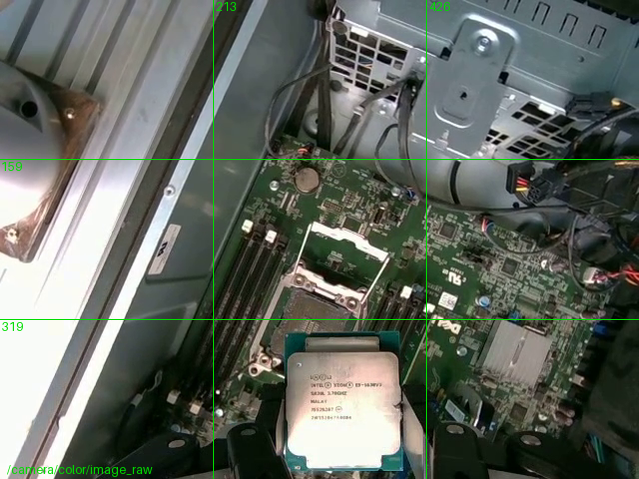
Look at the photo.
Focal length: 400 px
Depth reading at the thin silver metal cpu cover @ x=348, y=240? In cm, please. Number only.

32.6

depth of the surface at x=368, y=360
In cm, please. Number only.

14.5

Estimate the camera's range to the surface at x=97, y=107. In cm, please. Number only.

34.4

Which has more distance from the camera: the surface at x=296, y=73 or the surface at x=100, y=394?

surface at x=296, y=73

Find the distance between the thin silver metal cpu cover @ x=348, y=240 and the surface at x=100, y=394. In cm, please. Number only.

20.2

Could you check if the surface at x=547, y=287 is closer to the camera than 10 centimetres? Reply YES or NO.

NO

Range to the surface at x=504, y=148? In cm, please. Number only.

32.9

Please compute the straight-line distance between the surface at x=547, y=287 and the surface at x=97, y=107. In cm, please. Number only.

41.4

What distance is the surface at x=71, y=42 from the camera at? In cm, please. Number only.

35.4

